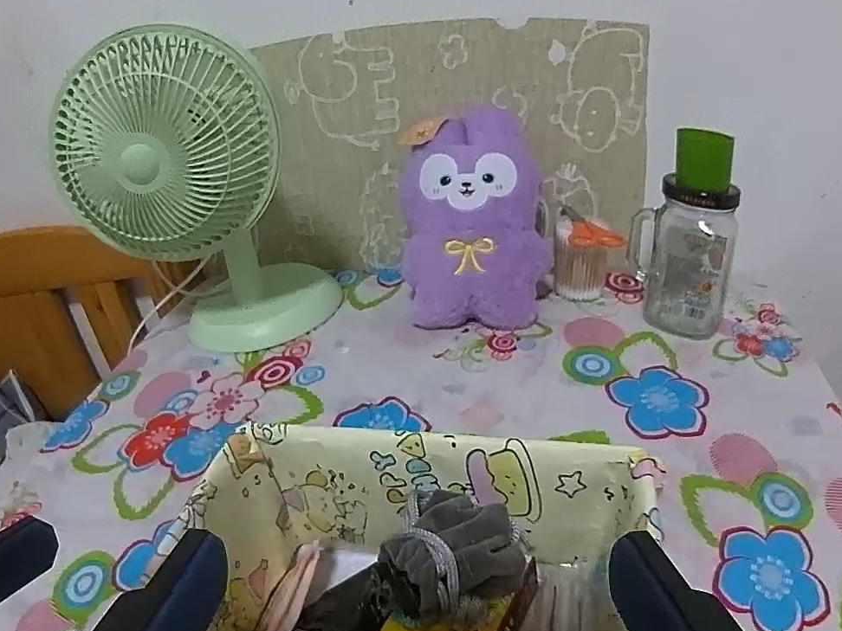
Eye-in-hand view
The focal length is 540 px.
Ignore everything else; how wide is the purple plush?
About 12cm
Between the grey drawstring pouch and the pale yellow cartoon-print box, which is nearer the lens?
The grey drawstring pouch
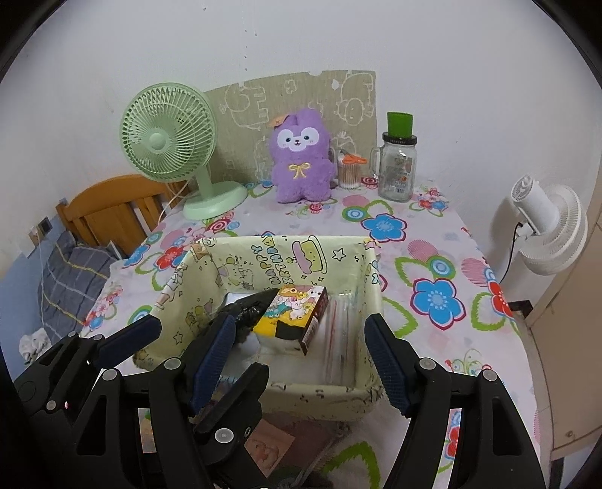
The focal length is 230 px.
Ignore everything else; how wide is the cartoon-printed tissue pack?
About 5cm
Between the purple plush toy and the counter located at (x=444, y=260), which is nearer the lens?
The counter
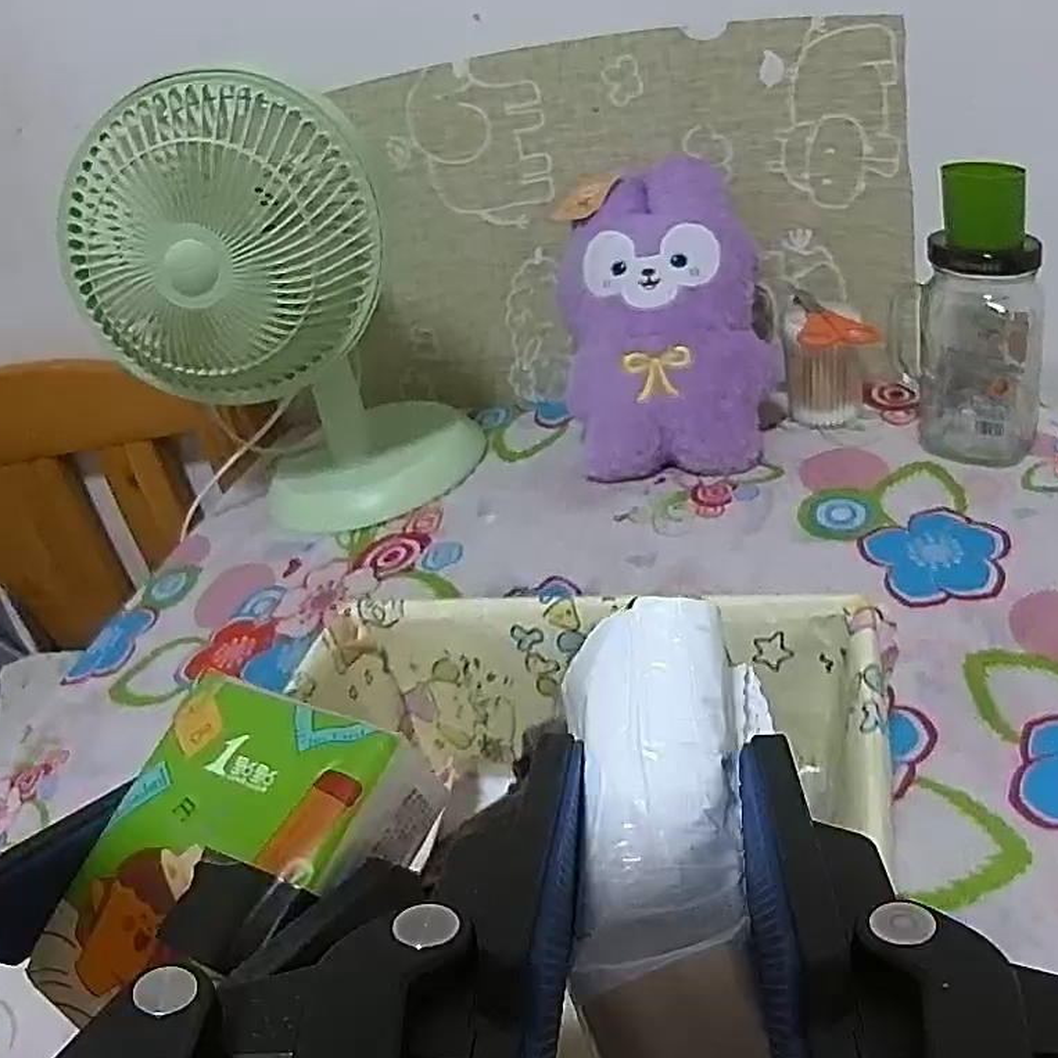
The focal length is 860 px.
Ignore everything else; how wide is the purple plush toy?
About 12cm
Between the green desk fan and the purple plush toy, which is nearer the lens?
The green desk fan
